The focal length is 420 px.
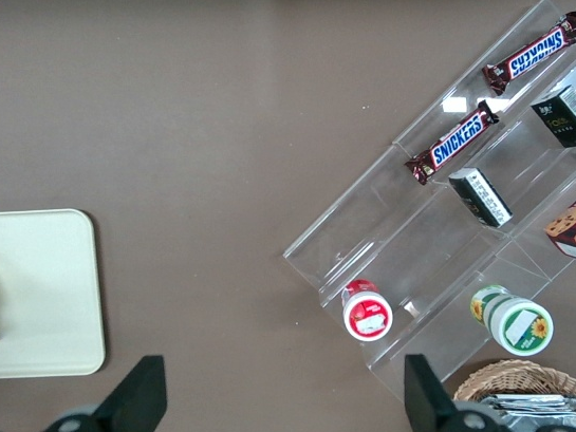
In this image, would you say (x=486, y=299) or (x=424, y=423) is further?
(x=486, y=299)

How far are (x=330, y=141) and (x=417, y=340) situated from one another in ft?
0.991

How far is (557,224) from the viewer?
0.460m

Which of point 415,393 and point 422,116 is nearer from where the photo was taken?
point 415,393

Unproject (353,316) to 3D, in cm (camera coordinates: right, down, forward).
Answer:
(6.7, 10.3, 42.5)

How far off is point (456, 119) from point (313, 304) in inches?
13.44

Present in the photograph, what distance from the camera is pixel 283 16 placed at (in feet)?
1.943

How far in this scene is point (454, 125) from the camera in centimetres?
58.2

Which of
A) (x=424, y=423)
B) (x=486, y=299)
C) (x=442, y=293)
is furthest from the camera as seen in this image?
(x=442, y=293)

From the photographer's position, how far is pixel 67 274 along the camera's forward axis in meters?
0.650

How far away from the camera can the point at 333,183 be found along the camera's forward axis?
2.010 feet

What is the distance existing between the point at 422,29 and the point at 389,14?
5.1 cm

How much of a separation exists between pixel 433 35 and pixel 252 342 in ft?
1.712

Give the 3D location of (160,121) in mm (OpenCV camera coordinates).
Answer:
(-184, -136, 621)

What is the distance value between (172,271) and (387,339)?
0.328m

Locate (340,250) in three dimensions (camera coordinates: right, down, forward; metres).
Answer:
(0.079, 0.052, 0.620)

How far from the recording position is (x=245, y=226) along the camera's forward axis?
627 millimetres

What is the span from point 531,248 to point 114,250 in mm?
583

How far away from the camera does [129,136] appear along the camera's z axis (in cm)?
62.6

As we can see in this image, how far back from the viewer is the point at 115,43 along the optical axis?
2.012ft

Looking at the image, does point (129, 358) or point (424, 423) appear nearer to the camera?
point (424, 423)

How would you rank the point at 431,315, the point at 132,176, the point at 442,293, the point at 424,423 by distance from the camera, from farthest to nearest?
the point at 132,176
the point at 442,293
the point at 431,315
the point at 424,423

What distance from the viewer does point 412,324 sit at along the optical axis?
1.802 feet
